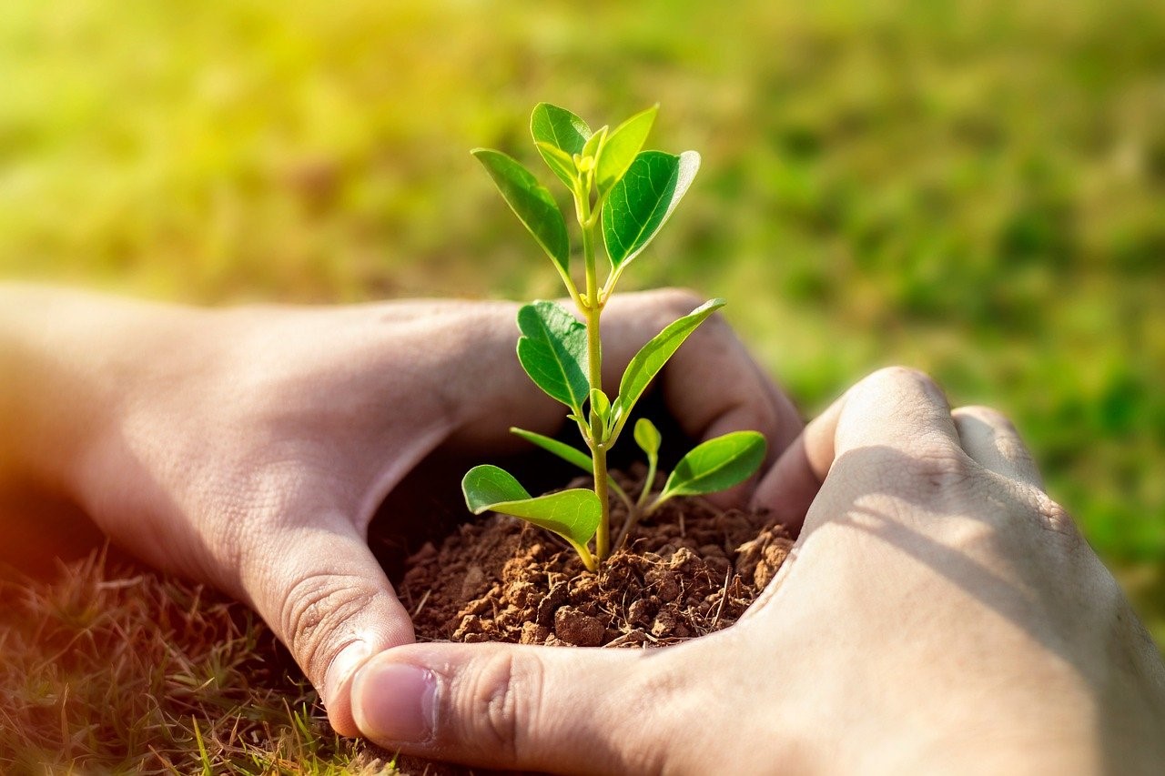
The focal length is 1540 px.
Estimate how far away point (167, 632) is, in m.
0.39
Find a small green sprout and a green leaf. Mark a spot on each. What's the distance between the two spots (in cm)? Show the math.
Small green sprout: at (577, 347), depth ≈ 34.8 cm
Green leaf: at (533, 510), depth ≈ 32.7 cm
Offset in the image plane ≈ 3.6 cm
Depth offset = 34.8 - 32.7 = 2.1 cm
Straight-line distance = √(offset in the image plane² + depth offset²) = √(3.6² + 2.1²) = 4.2 cm
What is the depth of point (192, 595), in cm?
40.1
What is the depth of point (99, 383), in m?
0.42
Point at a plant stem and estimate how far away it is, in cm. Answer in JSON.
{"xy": [593, 364], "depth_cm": 33.6}
